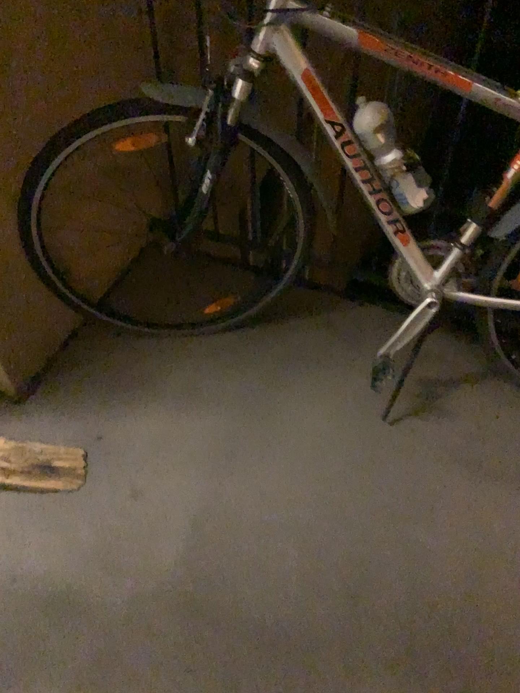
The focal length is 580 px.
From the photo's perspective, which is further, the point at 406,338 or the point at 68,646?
the point at 406,338

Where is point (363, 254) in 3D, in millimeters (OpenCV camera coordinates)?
(312, -255, 1729)

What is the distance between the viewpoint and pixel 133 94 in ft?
5.09

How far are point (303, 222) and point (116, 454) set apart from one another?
710 mm

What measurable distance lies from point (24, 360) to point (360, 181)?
0.92 metres

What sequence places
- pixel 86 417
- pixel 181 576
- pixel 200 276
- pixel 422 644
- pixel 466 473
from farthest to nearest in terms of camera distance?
pixel 200 276
pixel 86 417
pixel 466 473
pixel 181 576
pixel 422 644

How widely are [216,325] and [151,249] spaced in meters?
0.41

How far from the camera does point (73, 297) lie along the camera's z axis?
58.4 inches

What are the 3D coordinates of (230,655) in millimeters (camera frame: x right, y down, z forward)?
(-54, 592, 1078)

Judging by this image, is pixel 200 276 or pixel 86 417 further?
pixel 200 276

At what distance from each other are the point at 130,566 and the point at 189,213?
775mm

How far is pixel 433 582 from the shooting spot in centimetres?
116

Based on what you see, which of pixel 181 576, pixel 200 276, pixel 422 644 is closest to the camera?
pixel 422 644

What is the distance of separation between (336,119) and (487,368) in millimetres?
784

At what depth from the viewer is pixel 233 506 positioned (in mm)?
1277

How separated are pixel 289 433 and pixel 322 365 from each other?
230mm

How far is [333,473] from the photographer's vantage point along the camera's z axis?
132 centimetres

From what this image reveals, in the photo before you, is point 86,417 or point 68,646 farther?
point 86,417

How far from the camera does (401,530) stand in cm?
123

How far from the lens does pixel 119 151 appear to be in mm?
1648

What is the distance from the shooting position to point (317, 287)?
1.73 meters

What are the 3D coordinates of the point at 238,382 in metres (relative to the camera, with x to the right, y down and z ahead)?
(-0.05, 0.11, 1.51)

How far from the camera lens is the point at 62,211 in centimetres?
143
